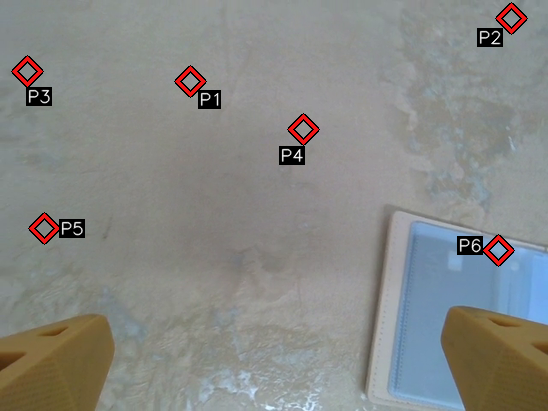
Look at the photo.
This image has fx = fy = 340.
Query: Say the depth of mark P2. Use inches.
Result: Mark P2 sits about 9.5 inches away.
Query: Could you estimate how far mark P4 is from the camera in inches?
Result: Maybe 8.2 inches.
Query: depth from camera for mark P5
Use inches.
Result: Approximately 7.1 inches.
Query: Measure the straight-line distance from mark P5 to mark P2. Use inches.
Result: Best guess: 13.4 inches.
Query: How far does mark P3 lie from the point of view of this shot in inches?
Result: The depth is 7.8 inches.
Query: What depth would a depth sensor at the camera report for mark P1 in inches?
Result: 8.1 inches from the camera.
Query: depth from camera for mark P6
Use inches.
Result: Its depth is about 8.0 inches.
